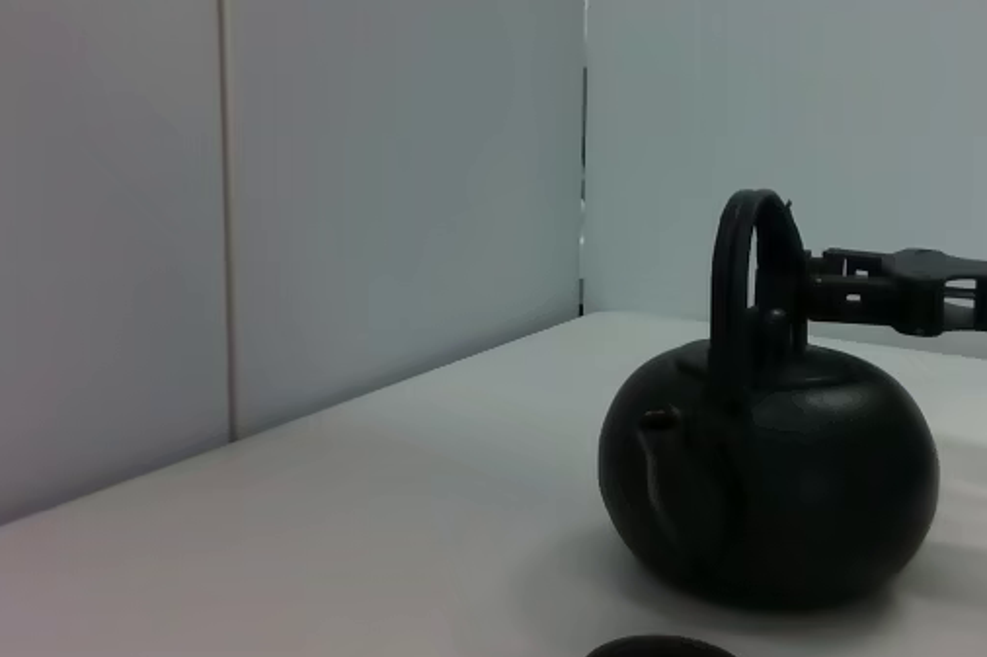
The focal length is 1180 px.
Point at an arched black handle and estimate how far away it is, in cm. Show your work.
Pixel: (765, 336)
Opposite edges: (757, 364), (763, 191)
Apparent span = √((763 - 757)² + (364 - 191)²) = 173 px
True span ≈ 6.8 cm
Depth = focal length × true span / apparent span = 1180 × 6.8 / 173 = 46.4 cm
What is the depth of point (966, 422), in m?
0.702
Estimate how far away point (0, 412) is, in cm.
53.2
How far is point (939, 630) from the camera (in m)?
0.442
